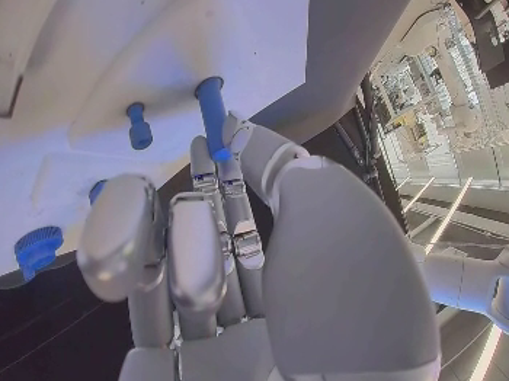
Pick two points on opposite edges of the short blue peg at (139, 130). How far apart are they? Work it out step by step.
True size ≈ 2.4 cm
Edge pixels: (137, 102), (142, 150)
Size in pixels = √((142 − 137)² + (150 − 102)²) = 48 px
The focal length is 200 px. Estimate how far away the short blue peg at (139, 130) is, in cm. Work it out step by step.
Depth = focal length × true size / size in pixels = 200 × 2.4 / 48 = 10.0 cm
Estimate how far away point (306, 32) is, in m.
0.137
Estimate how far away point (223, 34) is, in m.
0.097
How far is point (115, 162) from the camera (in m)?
0.125
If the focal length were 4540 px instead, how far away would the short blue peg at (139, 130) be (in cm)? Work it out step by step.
Depth = focal length × true size / size in pixels = 4540 × 2.4 / 48 = 227.0 cm
